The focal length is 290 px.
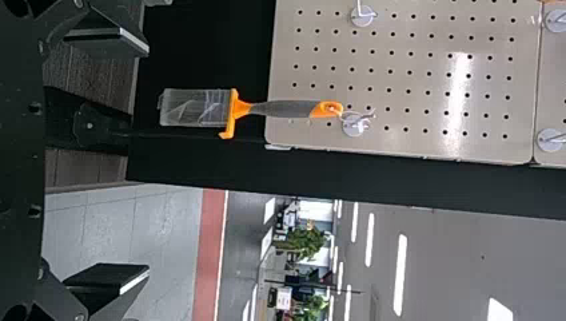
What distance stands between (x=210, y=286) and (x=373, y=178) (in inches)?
126.33

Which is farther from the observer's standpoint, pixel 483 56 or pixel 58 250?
pixel 58 250

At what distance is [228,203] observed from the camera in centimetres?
340.8

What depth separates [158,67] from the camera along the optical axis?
0.528m

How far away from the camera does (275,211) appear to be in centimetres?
571.3

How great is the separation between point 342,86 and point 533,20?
29.5cm

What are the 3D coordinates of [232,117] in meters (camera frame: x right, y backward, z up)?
(-0.070, -0.372, 0.054)

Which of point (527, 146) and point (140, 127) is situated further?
point (140, 127)

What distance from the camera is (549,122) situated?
16.59 inches

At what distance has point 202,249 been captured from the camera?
10.567 ft

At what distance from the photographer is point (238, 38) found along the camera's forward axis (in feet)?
1.673

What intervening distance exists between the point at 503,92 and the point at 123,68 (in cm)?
61.9

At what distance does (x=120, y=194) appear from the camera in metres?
1.735

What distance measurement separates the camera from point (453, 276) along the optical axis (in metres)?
3.258

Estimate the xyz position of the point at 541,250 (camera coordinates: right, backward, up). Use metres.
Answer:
(2.302, -2.611, -0.831)

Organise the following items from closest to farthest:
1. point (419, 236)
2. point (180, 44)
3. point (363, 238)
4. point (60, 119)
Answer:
point (60, 119)
point (180, 44)
point (419, 236)
point (363, 238)

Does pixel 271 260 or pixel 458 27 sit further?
pixel 271 260

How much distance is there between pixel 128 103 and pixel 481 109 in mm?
588

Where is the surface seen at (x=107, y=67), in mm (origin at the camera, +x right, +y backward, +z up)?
(-295, -471, 150)

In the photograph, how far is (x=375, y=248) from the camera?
14.797ft

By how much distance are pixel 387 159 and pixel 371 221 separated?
14.814 ft

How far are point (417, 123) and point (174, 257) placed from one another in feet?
8.296

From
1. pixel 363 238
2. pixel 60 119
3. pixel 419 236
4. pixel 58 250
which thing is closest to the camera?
pixel 60 119
